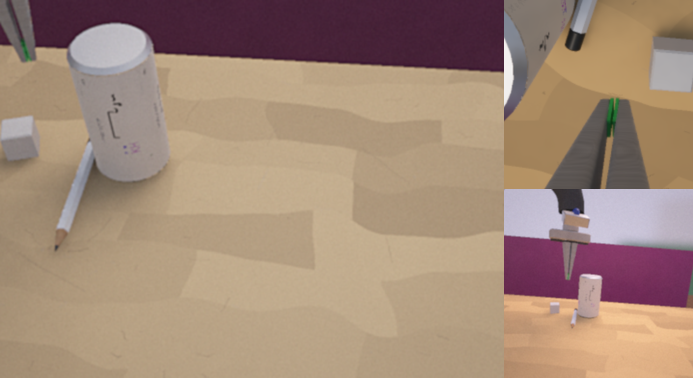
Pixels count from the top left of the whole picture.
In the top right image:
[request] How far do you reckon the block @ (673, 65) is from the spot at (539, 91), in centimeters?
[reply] 10.1 cm
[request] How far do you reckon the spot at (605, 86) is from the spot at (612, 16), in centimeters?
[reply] 5.1 cm
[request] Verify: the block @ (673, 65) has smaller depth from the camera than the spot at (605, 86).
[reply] Yes
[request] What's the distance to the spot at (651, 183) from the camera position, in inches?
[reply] 12.2 in
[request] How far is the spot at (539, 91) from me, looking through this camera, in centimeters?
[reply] 28.2 cm
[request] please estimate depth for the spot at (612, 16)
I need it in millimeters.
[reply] 252 mm
